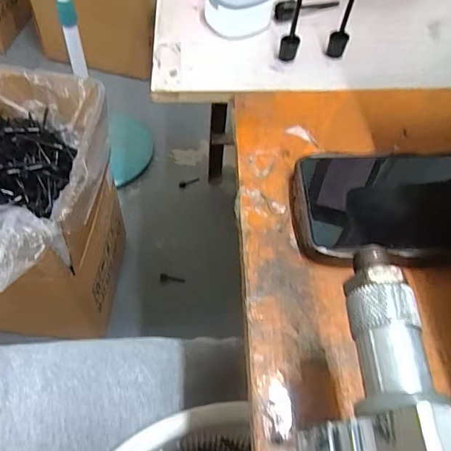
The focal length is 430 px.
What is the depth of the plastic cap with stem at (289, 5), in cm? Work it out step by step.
Edges: (273, 17), (338, 0)
Actual size: about 6.0 cm
Apparent size = sqrt((338 - 273)^2 + (17 - 0)^2) = 67 px
Distance from the camera = focal length * actual size / apparent size = 430 * 6.0 / 67 = 38.5 cm
